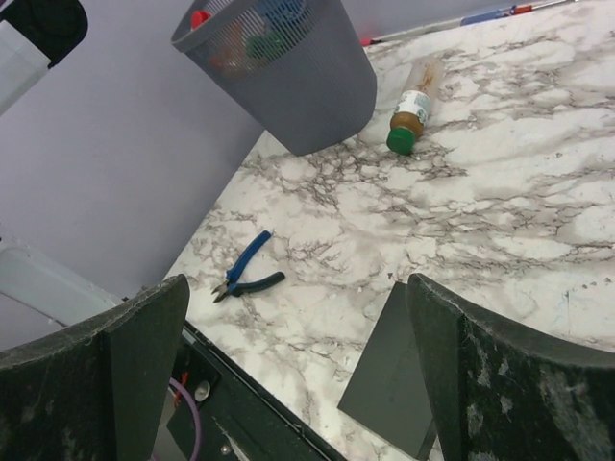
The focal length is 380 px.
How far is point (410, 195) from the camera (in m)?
0.539
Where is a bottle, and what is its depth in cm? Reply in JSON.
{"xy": [419, 93], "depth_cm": 57.5}
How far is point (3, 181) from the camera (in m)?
0.650
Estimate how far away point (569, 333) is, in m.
0.341
